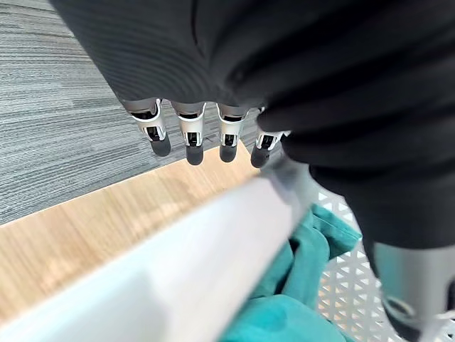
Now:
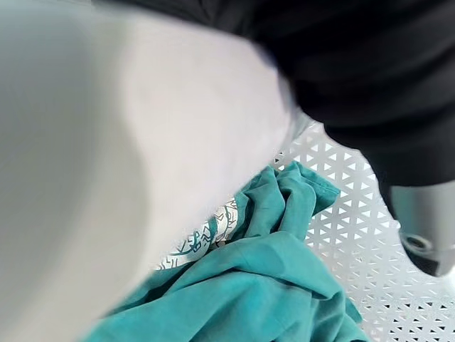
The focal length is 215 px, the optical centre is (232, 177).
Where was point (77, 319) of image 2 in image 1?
out of view
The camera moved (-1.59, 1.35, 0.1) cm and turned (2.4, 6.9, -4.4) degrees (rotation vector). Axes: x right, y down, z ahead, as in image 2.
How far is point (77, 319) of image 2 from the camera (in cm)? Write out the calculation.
Match in image 1: out of view, so can't triangulate
Depth ~ 4.8 cm
